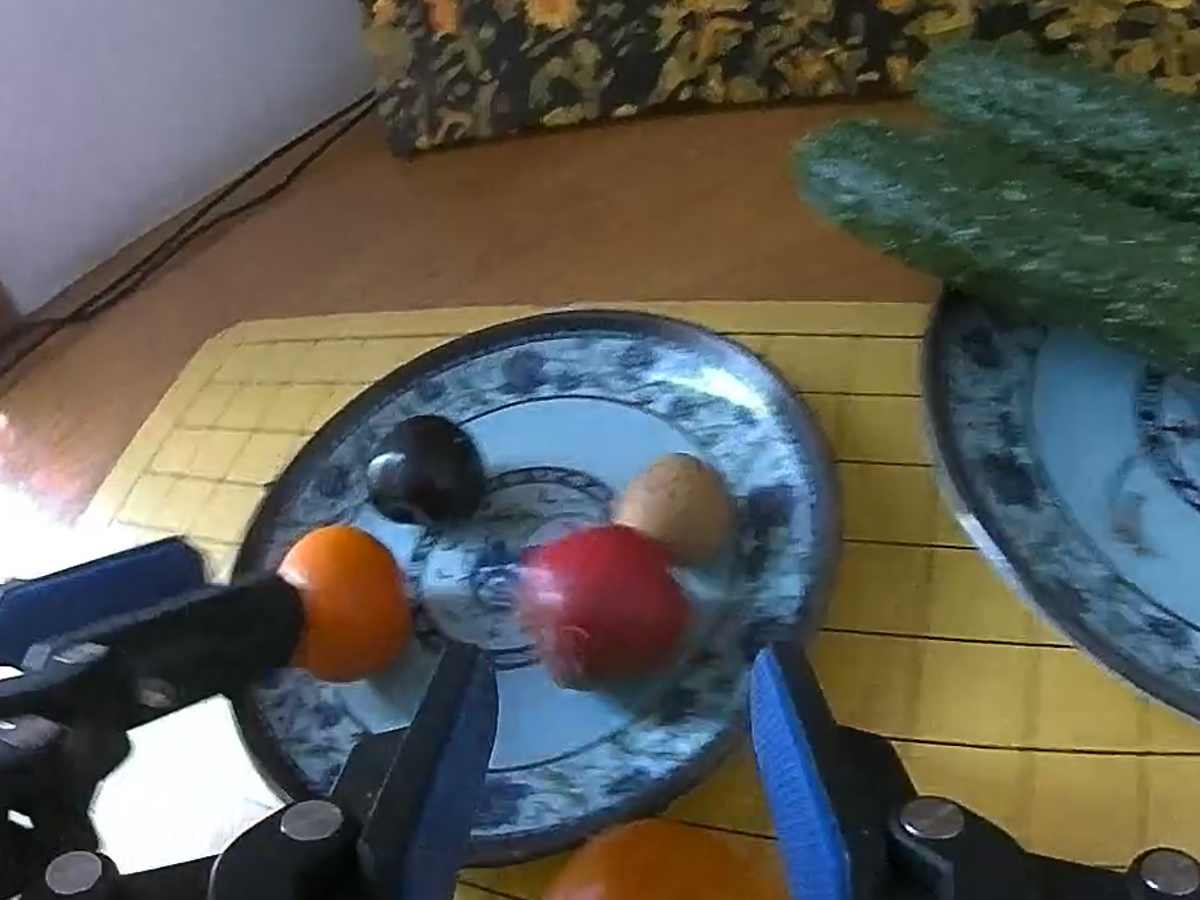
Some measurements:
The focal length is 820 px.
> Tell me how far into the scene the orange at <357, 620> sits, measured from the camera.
0.156 metres from the camera.
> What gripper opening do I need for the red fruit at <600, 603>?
Approximately 0.028 metres.
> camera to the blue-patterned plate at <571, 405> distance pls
Roughly 0.212 metres.
